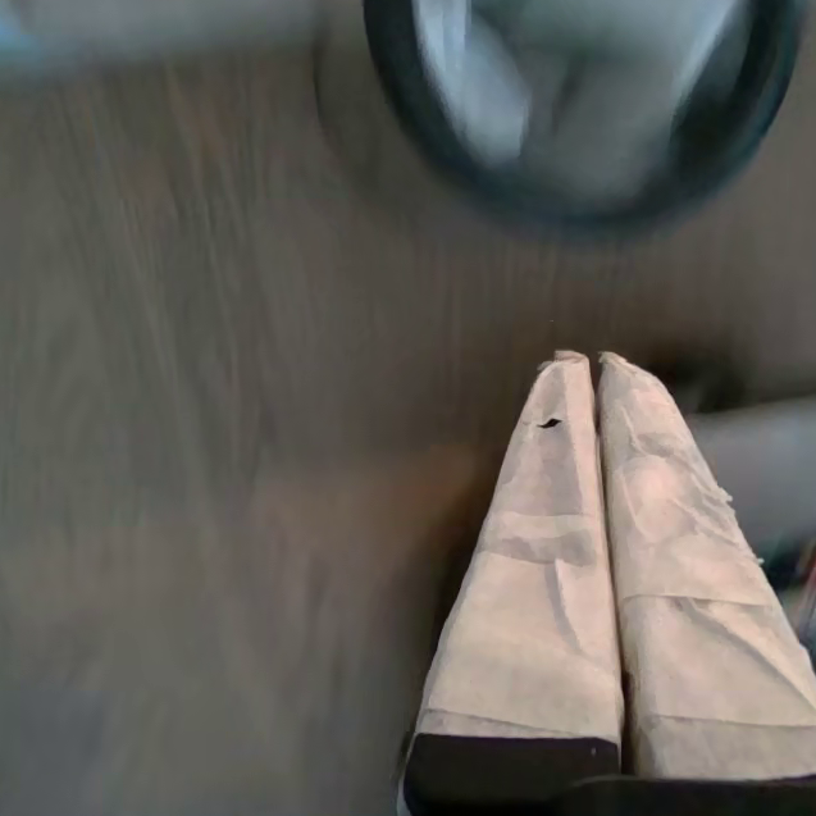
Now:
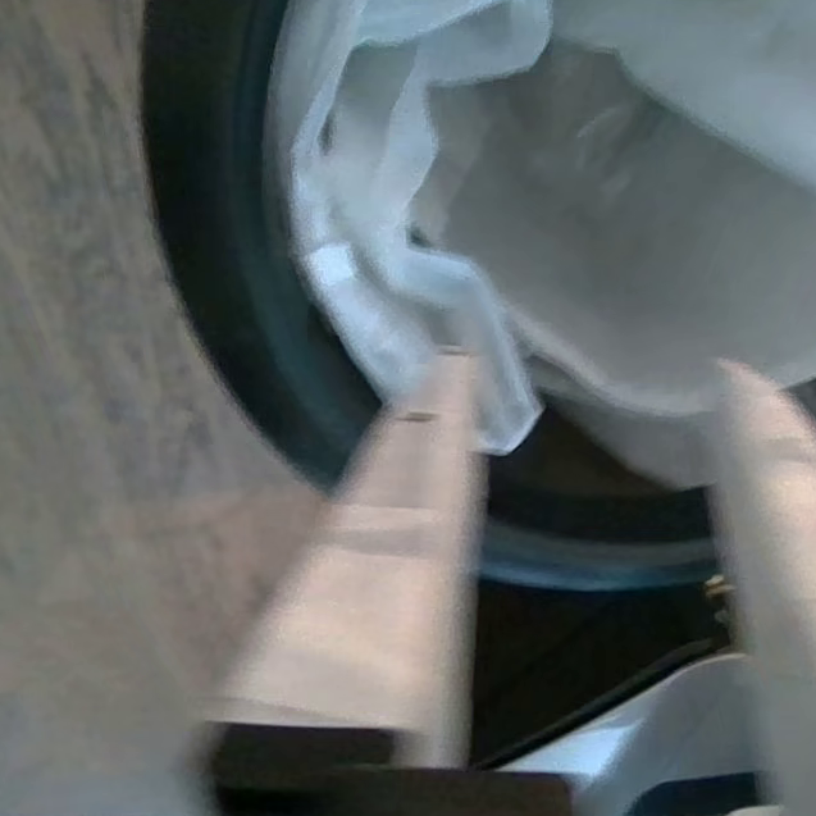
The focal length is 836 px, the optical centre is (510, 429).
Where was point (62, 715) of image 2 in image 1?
[144, 726]
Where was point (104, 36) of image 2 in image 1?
[212, 136]
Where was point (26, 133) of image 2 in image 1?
[156, 204]
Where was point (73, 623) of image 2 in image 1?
[161, 620]
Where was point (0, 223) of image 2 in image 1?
[133, 269]
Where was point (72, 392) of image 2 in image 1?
[175, 399]
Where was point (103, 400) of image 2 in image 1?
[198, 404]
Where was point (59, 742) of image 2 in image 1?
[139, 758]
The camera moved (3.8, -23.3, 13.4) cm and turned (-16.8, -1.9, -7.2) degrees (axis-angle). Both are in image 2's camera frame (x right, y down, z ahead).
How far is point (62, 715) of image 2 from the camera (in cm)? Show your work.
In image 1: (144, 726)
Lens distortion: small
Corrected for the turn = (144, 726) rotated by (16.8, 1.9, 7.2) degrees = (176, 425)
Parallax in y = 425 - 715 = -290 px
Pixels from centre = 425 - 429 = -4 px
Depth = (focal length * move down - pixels from centre * move ahead) / parallax = (836 * (-23.3) - (-4) * 13.4) / (-290) = (-19478.8 - (-53.6)) / (-290) = -19425.2 / (-290) = 67.0 cm
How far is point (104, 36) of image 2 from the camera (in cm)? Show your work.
In image 1: (212, 136)
Lens distortion: small
Corrected for the turn = (212, 136) rotated by (16.8, 1.9, 7.2) degrees = (256, -217)
Parallax in y = -217 - 36 = -253 px
Pixels from centre = -217 - 429 = -646 px
Depth = (focal length * move down - pixels from centre * move ahead) / parallax = (836 * (-23.3) - (-646) * 13.4) / (-253) = (-19478.8 - (-8656.4)) / (-253) = -10822.4 / (-253) = 42.8 cm
